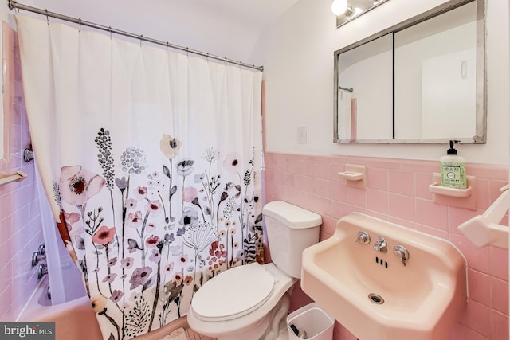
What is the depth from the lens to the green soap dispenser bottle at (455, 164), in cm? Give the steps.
Edges: (451, 140), (455, 188)
Actual span across the view: about 16.5 cm
Span in the image = sqrt((455 - 451)^2 + (188 - 140)^2) = 48 px
Focal length: about 210 px
Depth = focal length * actual span / span in the image = 210 * 16.5 / 48 = 72.2 cm
